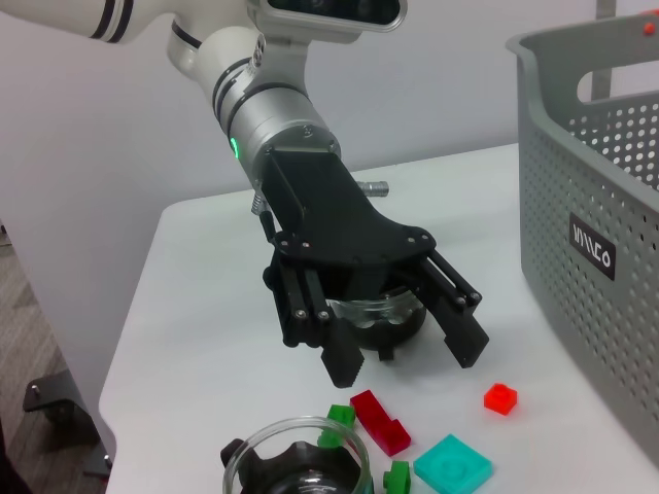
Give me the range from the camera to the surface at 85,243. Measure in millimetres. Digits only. 836
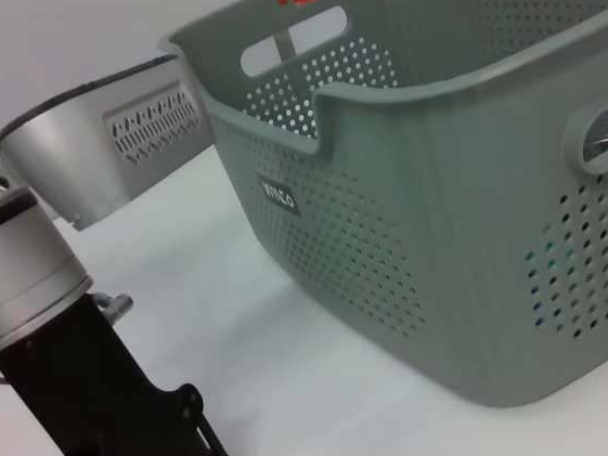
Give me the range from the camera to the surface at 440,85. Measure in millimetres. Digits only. 247
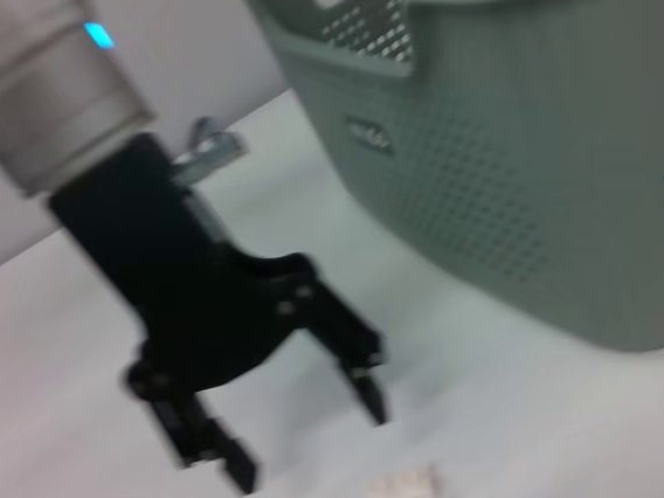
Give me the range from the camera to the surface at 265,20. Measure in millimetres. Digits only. 453
